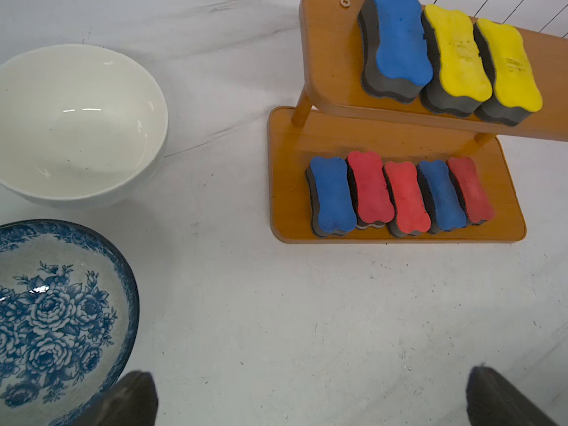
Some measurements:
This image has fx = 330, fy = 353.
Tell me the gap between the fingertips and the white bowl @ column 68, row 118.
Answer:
About 28.8 cm straight-line.
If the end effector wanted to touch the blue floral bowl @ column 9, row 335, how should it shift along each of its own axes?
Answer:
The gripper should go 19.0 cm to the left, 8.6 cm down and 9.2 cm forward.
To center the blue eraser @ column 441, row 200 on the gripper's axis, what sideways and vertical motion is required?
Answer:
The sideways and vertical offset from the gripper's axis to the blue eraser @ column 441, row 200 is 13.8 cm to the right and 6.6 cm down.
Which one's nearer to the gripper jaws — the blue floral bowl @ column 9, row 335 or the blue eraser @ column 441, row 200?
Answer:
The blue floral bowl.
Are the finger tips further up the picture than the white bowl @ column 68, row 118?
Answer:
No.
